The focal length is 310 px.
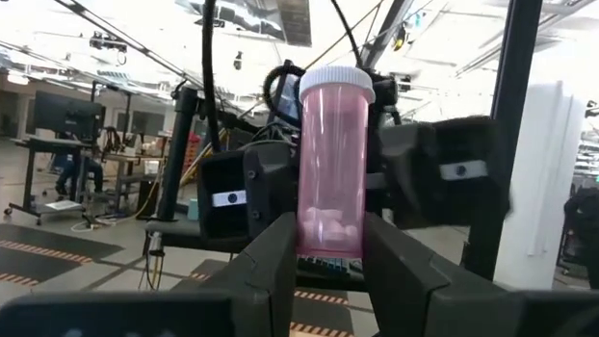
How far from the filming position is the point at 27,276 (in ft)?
7.397

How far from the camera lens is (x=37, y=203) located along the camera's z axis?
3.465 meters

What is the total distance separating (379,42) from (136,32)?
341.7 cm

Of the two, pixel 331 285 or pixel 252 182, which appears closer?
pixel 252 182

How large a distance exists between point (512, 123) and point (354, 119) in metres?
0.485

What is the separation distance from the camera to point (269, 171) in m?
0.185

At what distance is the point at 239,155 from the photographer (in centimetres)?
20.3

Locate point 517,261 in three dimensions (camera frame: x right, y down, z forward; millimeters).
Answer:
(2425, 1034, 3416)

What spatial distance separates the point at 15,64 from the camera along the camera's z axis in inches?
182.61

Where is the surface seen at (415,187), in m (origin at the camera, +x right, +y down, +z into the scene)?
(0.064, 0.010, 0.172)

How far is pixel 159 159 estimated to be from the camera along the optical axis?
4.385 metres

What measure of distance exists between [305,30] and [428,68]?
6.769ft

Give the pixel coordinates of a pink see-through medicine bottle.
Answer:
(331, 160)

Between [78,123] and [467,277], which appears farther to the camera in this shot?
[78,123]

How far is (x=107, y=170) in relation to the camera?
13.501ft

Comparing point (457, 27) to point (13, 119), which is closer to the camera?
point (457, 27)

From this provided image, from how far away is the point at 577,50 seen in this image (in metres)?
3.274

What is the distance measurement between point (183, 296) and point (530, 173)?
4.242 meters
